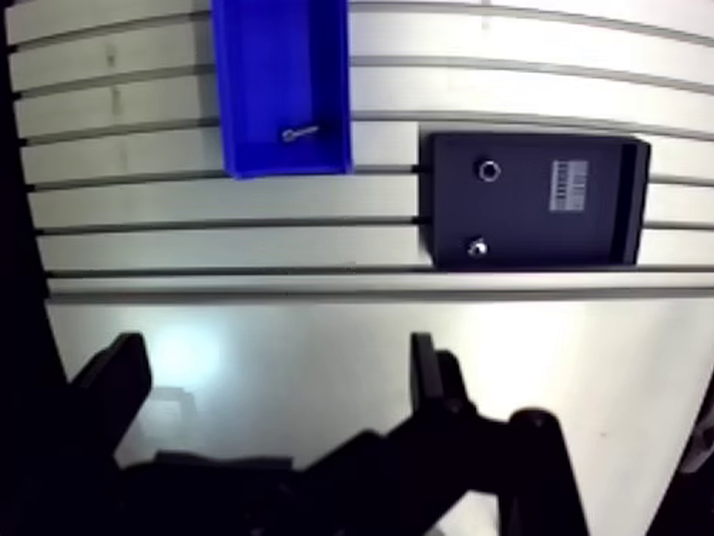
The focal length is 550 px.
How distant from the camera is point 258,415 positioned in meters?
0.597

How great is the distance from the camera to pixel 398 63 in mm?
462

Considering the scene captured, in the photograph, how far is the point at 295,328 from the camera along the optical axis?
0.550 m

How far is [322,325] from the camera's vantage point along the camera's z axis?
549 millimetres

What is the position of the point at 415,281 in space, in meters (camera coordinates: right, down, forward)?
(0.058, 0.013, 0.542)

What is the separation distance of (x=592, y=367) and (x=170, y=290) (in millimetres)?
468

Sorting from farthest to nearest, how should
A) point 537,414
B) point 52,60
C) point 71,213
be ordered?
point 71,213 > point 52,60 > point 537,414

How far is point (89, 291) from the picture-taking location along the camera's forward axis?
54.9 centimetres

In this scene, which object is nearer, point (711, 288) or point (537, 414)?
point (537, 414)

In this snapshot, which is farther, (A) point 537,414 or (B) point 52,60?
(B) point 52,60

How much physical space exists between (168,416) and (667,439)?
0.634 meters

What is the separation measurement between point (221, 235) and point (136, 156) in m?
0.117

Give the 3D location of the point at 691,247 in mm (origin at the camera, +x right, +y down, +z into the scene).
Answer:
(368, -25, 520)

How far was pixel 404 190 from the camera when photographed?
1.651ft

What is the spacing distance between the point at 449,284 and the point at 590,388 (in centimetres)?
21.8

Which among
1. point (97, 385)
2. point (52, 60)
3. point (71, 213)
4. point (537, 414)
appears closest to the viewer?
point (537, 414)

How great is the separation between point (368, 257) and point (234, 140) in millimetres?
179

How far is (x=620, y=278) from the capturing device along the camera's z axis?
539mm

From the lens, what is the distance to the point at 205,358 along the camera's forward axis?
566 millimetres

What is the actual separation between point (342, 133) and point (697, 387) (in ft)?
1.739

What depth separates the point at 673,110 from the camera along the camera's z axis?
46.2cm

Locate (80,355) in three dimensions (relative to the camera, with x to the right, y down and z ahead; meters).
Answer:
(-0.320, 0.099, 0.568)

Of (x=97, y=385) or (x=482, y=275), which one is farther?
(x=482, y=275)
